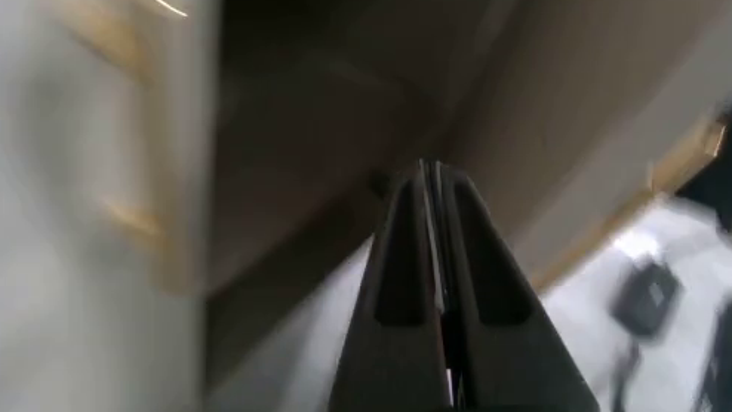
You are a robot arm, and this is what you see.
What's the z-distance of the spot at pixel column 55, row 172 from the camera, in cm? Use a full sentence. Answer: In this image, the depth of the spot at pixel column 55, row 172 is roughly 17.7 centimeters.
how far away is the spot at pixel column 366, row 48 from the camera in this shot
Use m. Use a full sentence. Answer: The spot at pixel column 366, row 48 is at a depth of 0.621 meters.
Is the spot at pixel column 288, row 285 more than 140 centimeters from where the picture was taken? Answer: No
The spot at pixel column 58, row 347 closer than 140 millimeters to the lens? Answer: No
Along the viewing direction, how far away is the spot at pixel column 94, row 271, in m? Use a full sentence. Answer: In camera coordinates, the spot at pixel column 94, row 271 has a depth of 0.232 meters.
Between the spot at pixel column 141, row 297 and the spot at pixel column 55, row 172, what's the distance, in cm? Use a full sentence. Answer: The spot at pixel column 55, row 172 lies at a distance from the spot at pixel column 141, row 297 of about 12.6 centimeters.
